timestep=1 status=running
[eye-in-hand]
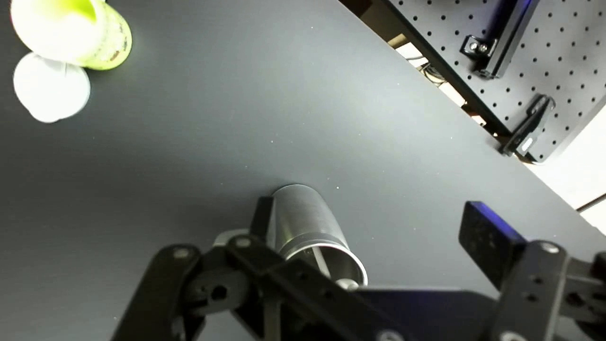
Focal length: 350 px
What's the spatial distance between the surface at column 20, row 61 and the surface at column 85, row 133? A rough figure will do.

approx. 4 inches

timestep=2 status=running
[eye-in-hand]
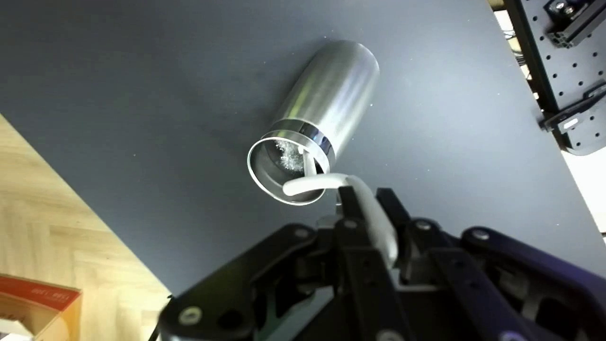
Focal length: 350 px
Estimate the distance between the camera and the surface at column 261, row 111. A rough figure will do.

approx. 21 inches

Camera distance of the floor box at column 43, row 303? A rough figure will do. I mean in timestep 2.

approx. 55 inches

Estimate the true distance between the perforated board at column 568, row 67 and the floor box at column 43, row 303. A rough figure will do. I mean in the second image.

approx. 72 inches

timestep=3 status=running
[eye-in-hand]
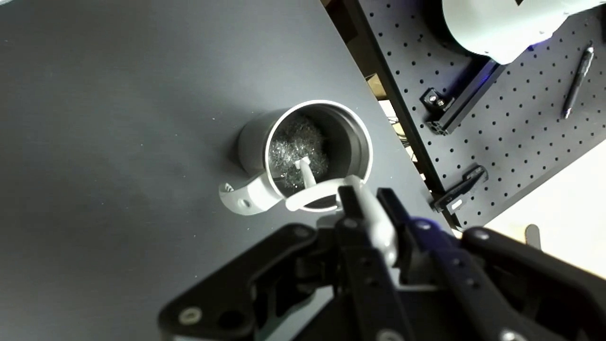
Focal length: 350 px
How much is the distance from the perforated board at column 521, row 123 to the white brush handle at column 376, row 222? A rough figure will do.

approx. 23 inches

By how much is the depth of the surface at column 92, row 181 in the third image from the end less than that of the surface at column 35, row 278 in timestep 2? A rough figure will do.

39 inches

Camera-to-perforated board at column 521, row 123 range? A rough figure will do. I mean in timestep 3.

approx. 23 inches

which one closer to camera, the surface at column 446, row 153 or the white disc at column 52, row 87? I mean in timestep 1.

the white disc at column 52, row 87

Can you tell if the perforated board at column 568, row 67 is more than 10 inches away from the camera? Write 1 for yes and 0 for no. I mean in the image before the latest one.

1

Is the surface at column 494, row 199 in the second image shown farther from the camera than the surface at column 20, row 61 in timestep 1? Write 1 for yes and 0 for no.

1

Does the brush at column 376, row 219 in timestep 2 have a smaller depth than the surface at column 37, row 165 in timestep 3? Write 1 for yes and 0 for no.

1

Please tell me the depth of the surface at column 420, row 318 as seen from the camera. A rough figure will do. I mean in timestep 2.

approx. 3 inches

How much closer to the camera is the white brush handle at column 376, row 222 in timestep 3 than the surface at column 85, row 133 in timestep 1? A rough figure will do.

13 inches

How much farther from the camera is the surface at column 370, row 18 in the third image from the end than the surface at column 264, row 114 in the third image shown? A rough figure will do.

3 inches

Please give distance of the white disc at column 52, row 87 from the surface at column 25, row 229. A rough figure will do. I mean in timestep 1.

approx. 8 inches

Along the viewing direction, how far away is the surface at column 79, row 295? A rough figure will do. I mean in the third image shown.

approx. 17 inches

